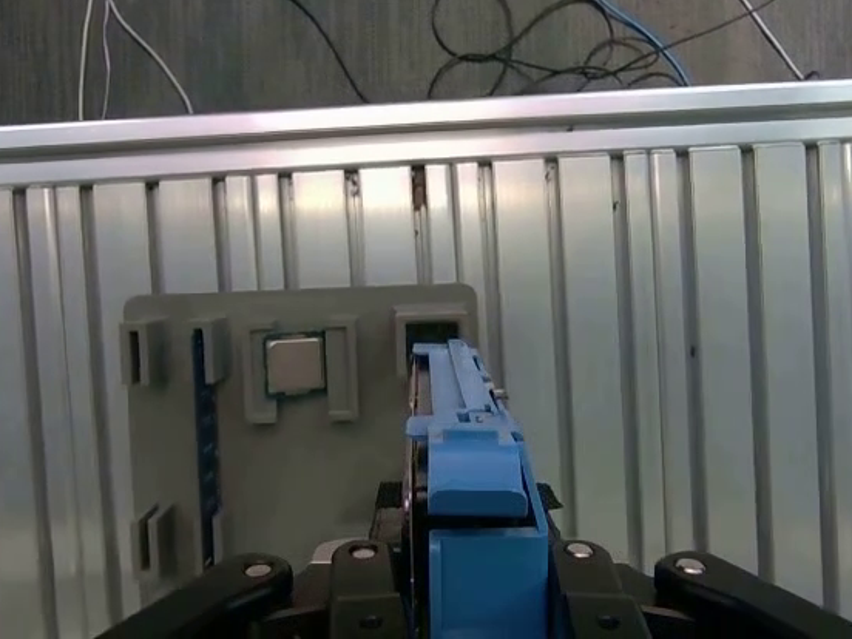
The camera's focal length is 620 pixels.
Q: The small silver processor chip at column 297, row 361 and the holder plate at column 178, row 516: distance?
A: 11.8 cm
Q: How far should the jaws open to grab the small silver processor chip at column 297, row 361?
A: 3.3 cm
